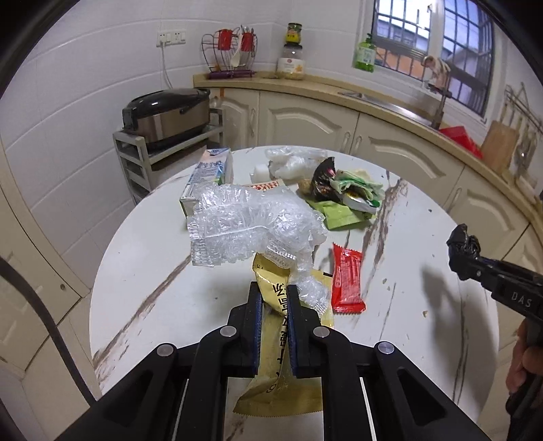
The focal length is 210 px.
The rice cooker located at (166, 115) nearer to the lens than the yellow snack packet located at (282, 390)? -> no
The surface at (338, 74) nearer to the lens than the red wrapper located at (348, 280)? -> no
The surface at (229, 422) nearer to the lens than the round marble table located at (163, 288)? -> yes
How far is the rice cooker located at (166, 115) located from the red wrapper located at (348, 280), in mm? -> 766 mm
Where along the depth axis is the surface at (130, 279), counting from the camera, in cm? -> 20.7 cm
